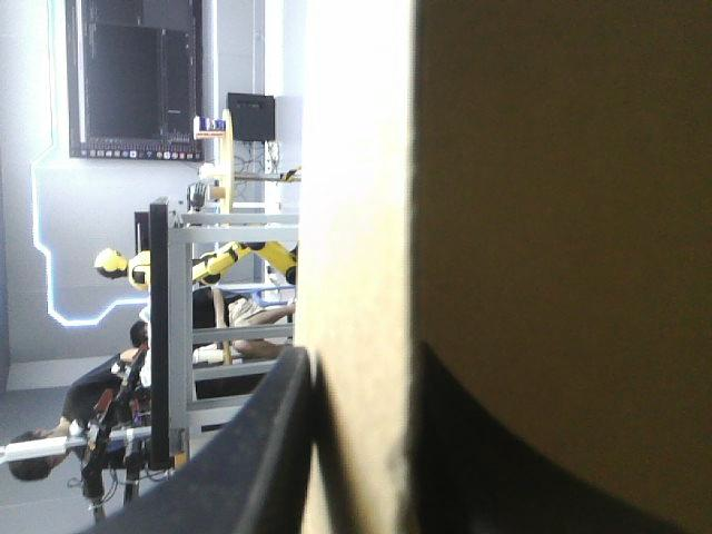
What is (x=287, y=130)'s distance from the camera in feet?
17.775

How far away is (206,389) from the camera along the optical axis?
247.5 cm

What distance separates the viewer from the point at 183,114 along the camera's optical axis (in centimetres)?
544.4

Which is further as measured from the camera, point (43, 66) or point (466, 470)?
point (43, 66)

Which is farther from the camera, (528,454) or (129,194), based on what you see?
(129,194)

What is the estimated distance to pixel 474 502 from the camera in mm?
64

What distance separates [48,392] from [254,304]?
2.133 m

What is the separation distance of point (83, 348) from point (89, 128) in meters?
2.073

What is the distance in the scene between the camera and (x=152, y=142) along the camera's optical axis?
535.9 centimetres

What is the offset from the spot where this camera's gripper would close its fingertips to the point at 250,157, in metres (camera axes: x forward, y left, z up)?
(5.495, 1.030, 0.870)

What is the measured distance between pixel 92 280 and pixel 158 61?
86.29 inches

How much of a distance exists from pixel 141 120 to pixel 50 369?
97.82 inches

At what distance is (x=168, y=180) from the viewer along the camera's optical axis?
5.426m

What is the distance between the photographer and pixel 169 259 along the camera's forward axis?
1.814m

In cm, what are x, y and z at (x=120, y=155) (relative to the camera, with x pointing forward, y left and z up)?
(526.9, 219.6, 80.3)

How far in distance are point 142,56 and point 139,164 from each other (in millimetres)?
1031

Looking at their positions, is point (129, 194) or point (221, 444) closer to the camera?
point (221, 444)

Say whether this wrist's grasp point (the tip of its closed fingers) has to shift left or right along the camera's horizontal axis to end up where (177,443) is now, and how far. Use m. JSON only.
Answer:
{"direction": "left", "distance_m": 0.618}

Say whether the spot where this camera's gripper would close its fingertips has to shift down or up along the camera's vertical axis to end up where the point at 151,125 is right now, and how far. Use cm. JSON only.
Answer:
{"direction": "up", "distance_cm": 114.0}

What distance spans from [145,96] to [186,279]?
406.0 centimetres

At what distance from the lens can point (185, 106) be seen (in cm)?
544.5

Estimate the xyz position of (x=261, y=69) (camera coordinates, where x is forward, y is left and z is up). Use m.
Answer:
(5.726, 0.930, 1.766)

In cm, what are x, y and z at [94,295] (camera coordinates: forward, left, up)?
(522.8, 242.8, -52.8)

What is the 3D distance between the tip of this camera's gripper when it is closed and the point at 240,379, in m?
2.646

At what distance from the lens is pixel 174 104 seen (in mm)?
5416
